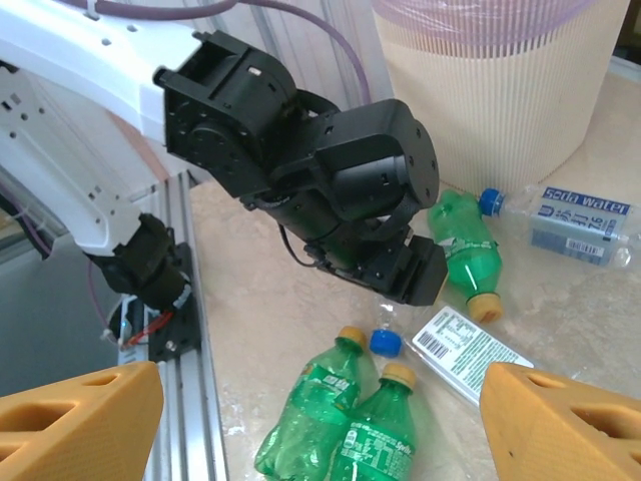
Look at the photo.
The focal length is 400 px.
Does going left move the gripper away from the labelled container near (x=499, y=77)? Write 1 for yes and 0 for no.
1
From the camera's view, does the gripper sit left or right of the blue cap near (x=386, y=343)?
Left
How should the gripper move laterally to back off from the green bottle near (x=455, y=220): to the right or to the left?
Left
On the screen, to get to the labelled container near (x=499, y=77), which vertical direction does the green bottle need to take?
Up
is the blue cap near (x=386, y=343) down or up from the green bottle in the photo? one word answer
Down
